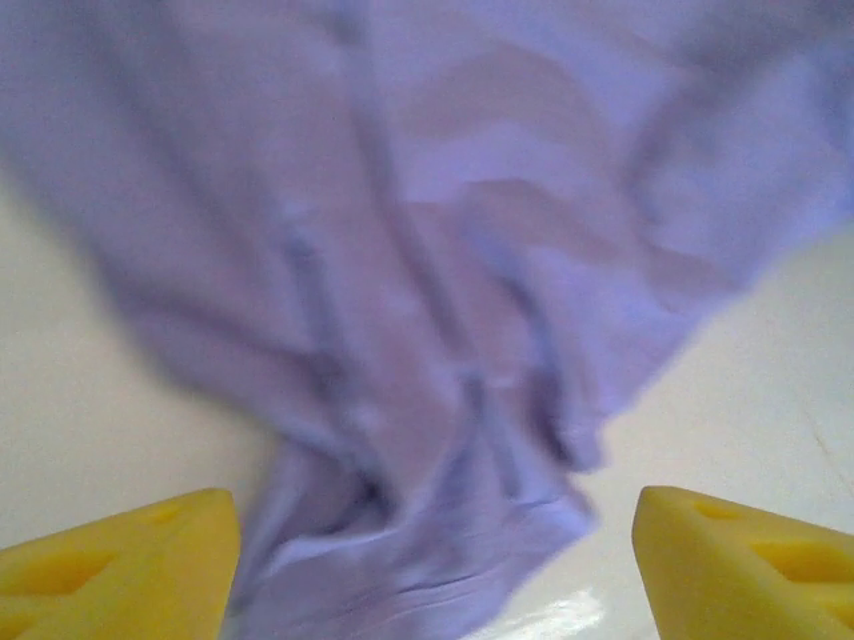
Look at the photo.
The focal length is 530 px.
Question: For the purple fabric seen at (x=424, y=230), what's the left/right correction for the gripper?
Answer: left by 4 millimetres

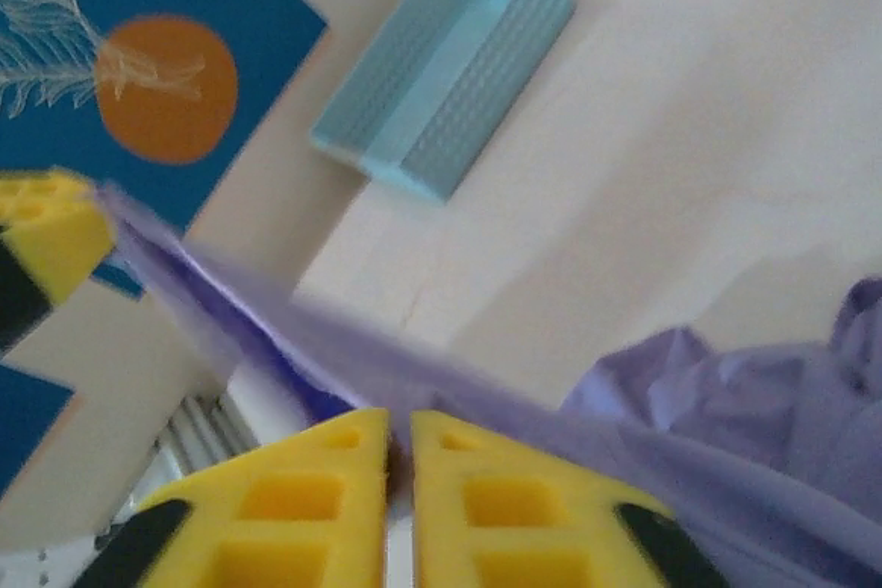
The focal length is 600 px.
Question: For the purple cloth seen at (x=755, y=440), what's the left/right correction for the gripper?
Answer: right by 179 millimetres

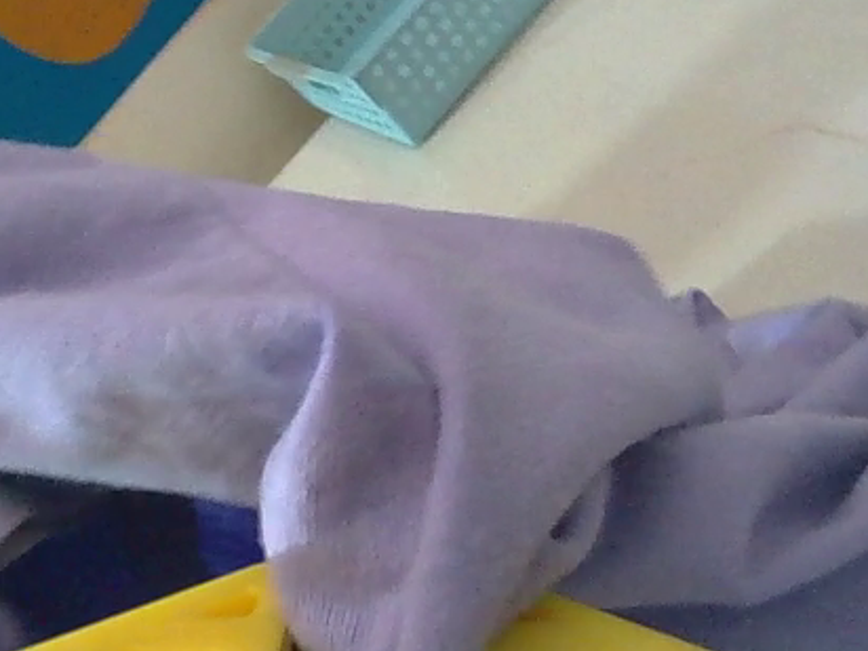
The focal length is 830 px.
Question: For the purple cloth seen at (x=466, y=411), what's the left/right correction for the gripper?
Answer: right by 8 millimetres

